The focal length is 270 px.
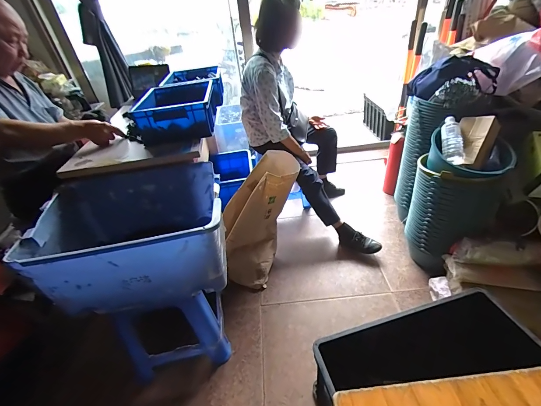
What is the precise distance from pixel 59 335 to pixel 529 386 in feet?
4.216

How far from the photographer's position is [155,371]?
101.6 centimetres

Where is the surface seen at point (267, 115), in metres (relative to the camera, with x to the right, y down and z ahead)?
(-0.014, -0.438, 1.354)

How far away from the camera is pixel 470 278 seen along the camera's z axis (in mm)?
1064

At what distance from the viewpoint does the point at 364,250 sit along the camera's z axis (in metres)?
1.419

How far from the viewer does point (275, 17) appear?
120.0 centimetres

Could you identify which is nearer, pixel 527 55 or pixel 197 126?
pixel 197 126

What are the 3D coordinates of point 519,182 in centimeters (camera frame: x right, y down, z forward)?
(99.9, -8.3, 108.5)

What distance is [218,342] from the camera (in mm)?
1022

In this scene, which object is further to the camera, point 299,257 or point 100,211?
point 299,257

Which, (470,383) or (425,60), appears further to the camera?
(425,60)

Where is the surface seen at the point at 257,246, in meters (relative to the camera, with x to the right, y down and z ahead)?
(-0.069, 0.222, 1.392)

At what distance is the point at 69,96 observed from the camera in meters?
1.626

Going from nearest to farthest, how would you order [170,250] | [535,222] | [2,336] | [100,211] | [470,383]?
[470,383], [170,250], [100,211], [535,222], [2,336]

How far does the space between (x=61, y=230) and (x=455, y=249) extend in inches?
57.34

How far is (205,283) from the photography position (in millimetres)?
789

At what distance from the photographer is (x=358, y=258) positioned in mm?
1443

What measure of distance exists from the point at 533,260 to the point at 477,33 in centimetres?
124.7

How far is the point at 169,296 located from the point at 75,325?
1.606 feet

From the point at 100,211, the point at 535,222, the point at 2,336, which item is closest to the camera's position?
the point at 100,211

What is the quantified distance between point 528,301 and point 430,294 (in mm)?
326

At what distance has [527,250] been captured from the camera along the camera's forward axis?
1.038m

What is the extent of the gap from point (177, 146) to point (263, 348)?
0.869 metres
